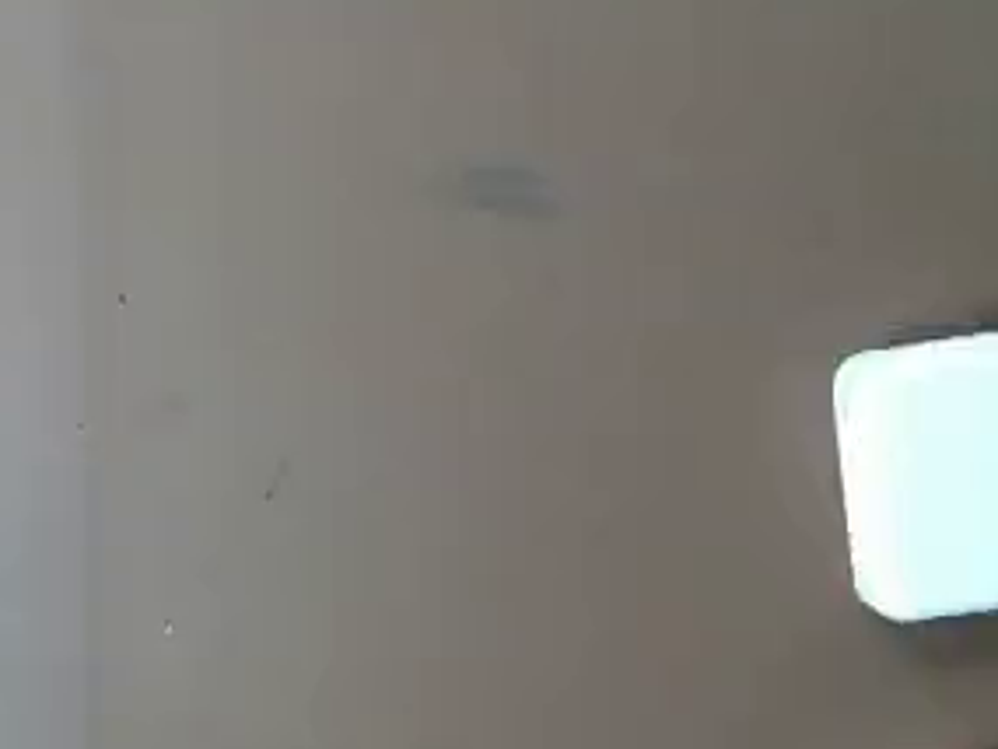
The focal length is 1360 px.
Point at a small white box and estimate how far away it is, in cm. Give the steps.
Pixel: (950, 474)
Opposite edges: (940, 342), (973, 609)
Size in pixels = sqrt((973 - 940)^2 + (609 - 342)^2) = 269 px
Physical size: about 10.5 cm
Depth = focal length * physical size / size in pixels = 1360 * 10.5 / 269 = 53.1 cm
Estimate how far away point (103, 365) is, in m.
0.57
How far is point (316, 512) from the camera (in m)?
0.57
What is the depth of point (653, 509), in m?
0.56
